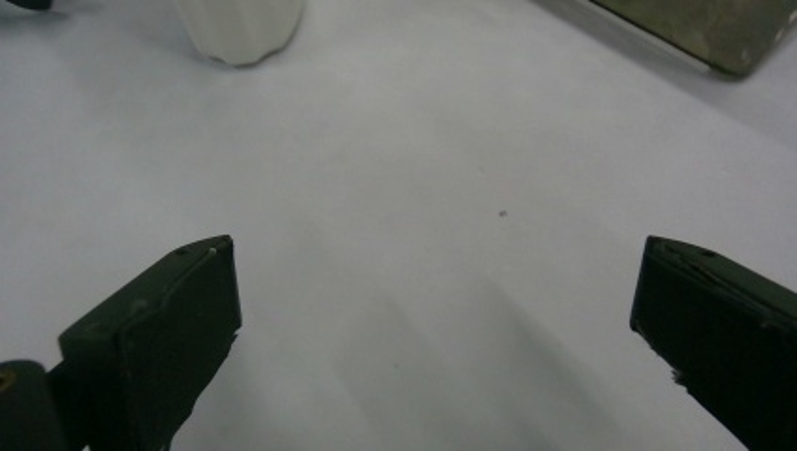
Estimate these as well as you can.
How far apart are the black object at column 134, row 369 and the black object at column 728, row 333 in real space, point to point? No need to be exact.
Roughly 100 millimetres.
